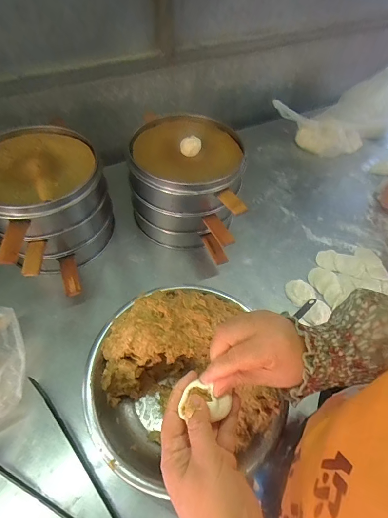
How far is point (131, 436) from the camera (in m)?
0.398
